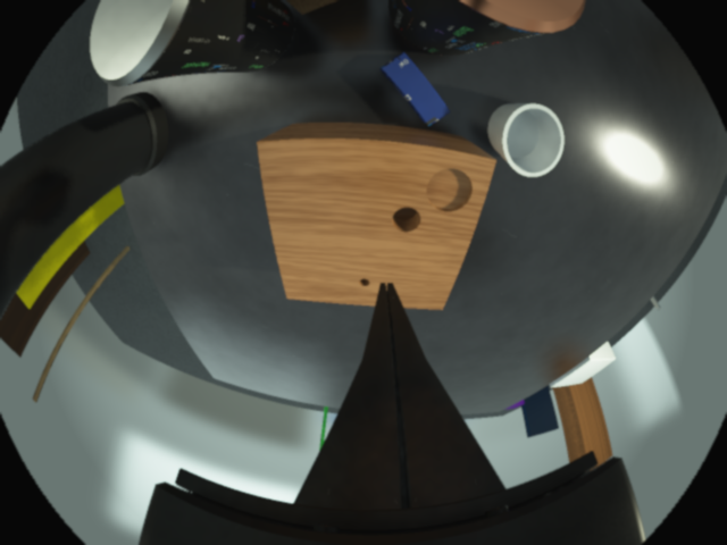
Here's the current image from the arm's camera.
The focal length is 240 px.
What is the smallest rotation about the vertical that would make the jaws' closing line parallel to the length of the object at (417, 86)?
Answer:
50°
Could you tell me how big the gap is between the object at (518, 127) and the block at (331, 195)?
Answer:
0.8 in
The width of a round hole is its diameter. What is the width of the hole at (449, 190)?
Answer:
1.1 in
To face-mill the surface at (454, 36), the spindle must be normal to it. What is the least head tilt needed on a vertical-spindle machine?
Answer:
90°
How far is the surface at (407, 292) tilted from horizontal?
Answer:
0°
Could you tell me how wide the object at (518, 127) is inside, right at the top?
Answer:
1.9 in
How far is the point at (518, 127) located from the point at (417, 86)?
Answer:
3.4 in
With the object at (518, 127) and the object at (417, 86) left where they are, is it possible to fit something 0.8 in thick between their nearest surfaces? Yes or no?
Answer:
yes
